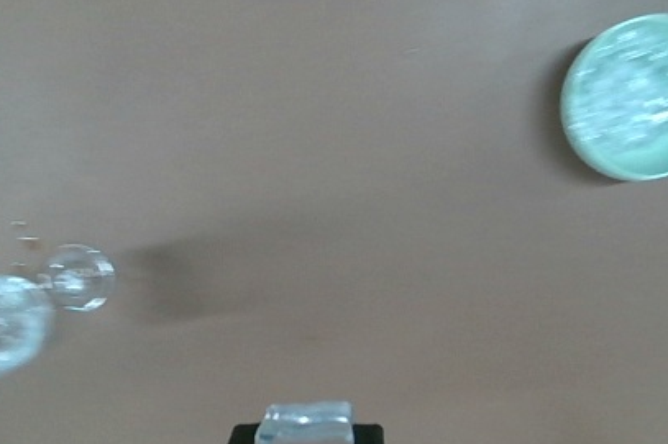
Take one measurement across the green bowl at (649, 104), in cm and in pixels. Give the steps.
True size: about 13.7 cm
Opposite edges: (650, 15), (650, 179)
Size in pixels = 179 - 15 = 164 px
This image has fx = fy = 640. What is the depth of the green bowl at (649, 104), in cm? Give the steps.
Depth = focal length * true size / size in pixels = 640 * 13.7 / 164 = 53.5 cm
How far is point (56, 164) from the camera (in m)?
0.62
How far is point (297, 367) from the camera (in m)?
0.65
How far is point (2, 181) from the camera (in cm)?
62.9
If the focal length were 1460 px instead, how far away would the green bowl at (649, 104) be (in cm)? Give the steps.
Depth = focal length * true size / size in pixels = 1460 * 13.7 / 164 = 122.0 cm
